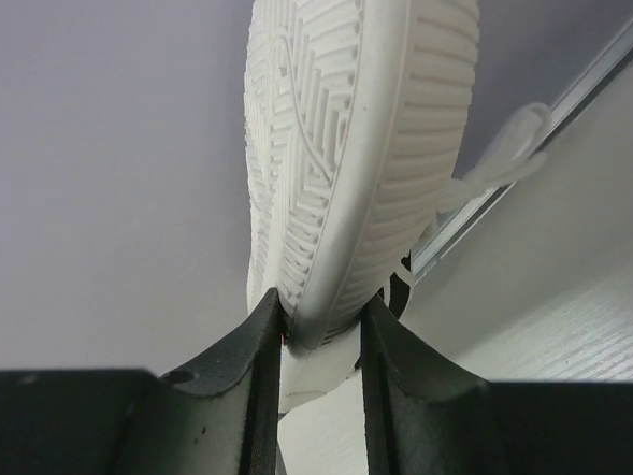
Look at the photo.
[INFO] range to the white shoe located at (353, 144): 8.4cm
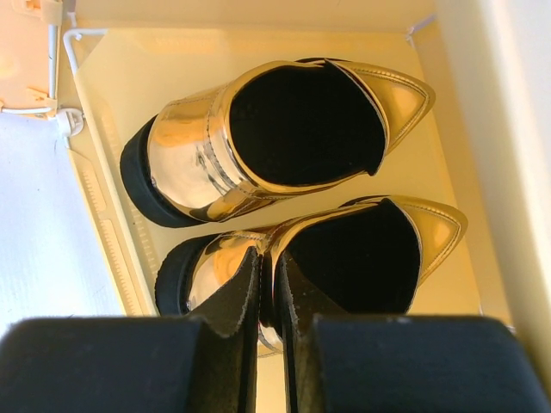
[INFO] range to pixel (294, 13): 26.2cm
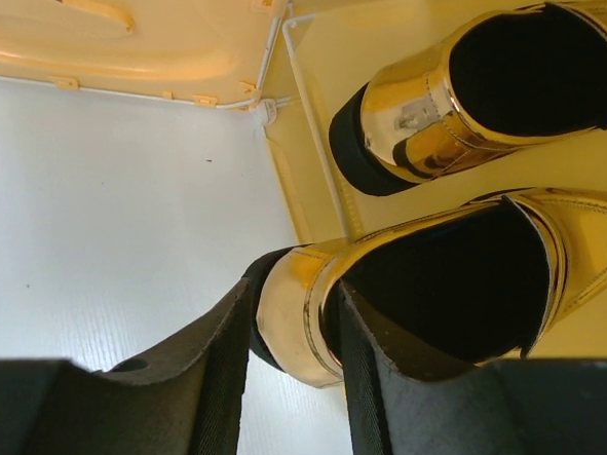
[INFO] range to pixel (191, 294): 38.4cm
